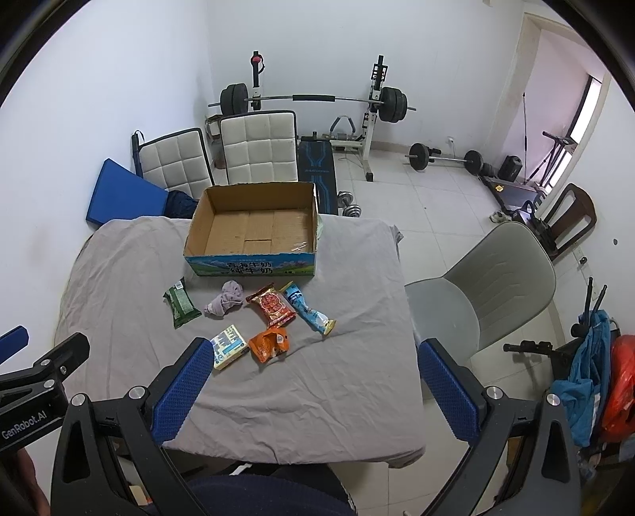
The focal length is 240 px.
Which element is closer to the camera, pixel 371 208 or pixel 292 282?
pixel 292 282

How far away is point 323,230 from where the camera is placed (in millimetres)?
695

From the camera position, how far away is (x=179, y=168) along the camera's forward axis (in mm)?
1011

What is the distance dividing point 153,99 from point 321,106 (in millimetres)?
1395

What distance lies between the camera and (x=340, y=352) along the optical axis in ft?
1.671

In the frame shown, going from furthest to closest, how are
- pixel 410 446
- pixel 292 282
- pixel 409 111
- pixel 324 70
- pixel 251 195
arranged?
pixel 409 111 > pixel 324 70 > pixel 251 195 > pixel 292 282 > pixel 410 446

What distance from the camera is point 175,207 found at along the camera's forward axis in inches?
40.43

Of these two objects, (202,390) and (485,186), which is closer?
(202,390)

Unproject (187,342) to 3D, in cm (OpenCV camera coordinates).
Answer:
(-30.3, 17.6, 49.6)

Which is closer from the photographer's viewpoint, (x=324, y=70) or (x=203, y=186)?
(x=203, y=186)

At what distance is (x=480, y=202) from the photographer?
1.942 m

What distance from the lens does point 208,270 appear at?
566 millimetres

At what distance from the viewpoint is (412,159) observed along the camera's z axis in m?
2.086

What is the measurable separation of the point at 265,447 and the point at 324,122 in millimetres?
2277

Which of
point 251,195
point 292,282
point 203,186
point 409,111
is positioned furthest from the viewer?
point 409,111

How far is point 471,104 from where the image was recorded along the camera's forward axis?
65.33 inches

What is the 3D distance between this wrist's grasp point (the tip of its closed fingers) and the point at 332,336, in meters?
0.417

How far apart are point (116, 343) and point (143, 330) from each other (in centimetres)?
10.1

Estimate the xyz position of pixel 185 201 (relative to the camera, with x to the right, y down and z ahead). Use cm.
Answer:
(-65.7, -32.6, 106.6)

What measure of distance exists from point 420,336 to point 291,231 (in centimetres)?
57.7

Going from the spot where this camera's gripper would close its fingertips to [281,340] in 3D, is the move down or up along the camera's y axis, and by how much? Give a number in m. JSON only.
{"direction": "down", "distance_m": 0.113}

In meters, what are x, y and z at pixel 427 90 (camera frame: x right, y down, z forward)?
(0.991, -1.602, 1.632)

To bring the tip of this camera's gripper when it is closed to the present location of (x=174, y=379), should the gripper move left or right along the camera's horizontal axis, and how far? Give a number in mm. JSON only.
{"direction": "left", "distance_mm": 59}

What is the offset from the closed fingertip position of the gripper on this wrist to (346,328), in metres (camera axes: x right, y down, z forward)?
(0.062, 0.103, 0.410)

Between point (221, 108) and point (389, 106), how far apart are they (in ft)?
4.087

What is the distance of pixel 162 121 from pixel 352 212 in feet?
4.487

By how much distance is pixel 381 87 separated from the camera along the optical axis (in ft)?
4.980
